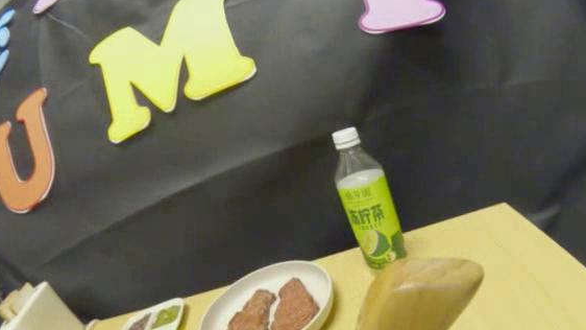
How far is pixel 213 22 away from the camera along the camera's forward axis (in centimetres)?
60.8

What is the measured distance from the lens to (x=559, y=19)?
1.559 ft

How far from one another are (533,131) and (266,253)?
1.943 ft

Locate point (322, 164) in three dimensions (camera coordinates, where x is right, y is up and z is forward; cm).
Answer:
(5.2, 0.1, 59.8)

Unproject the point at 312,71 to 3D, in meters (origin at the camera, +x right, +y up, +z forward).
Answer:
(0.025, 0.192, 0.584)

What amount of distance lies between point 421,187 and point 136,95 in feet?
2.011

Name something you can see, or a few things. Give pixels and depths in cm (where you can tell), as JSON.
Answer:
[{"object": "wooden spoon", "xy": [411, 317]}, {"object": "green bottle", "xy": [366, 203], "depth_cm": 37.2}]

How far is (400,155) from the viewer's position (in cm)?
57.6

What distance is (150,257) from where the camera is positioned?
0.662m

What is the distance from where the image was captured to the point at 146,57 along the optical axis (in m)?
0.629

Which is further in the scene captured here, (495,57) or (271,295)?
(495,57)

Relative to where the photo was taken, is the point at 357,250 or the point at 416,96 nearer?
the point at 357,250

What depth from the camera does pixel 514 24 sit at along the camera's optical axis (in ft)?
1.657

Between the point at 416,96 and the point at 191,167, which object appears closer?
the point at 416,96

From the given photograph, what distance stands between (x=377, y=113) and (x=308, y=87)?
134 mm

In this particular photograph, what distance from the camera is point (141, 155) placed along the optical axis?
64.2 centimetres

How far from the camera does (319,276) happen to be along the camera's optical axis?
0.424 meters

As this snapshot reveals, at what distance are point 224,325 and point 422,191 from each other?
1.396 ft
